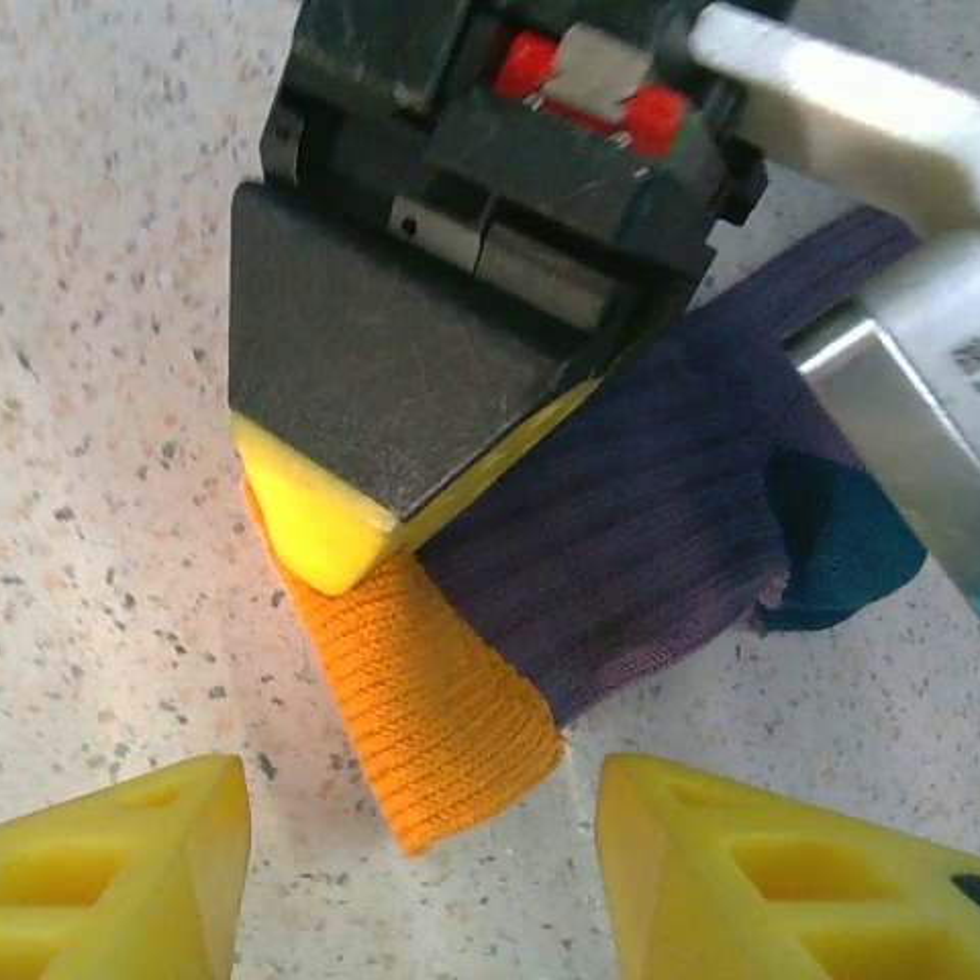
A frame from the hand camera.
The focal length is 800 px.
### If you index the photo as a matrix with rows counted from the top, does the dark purple ribbed fabric sock seen at (627, 540) sit in an earlier row than the thick orange cuff seen at (456, 736)?
[A] no
[B] yes
B

### From the camera's viewpoint, would 'go right of the dark purple ribbed fabric sock seen at (627, 540)' be a good hint for finding the thick orange cuff seen at (456, 736)?
[A] no
[B] yes
A

### If rows were numbered upward starting from the bottom edge, which of the thick orange cuff seen at (456, 736) or the dark purple ribbed fabric sock seen at (627, 540) would be in a higher-numbered row?
[A] the thick orange cuff
[B] the dark purple ribbed fabric sock
B

### If you reflected this image in a mirror held along its side edge, would the reflection show the thick orange cuff seen at (456, 736) to the left or right of the dark purple ribbed fabric sock seen at (627, 540)?
[A] left
[B] right
B

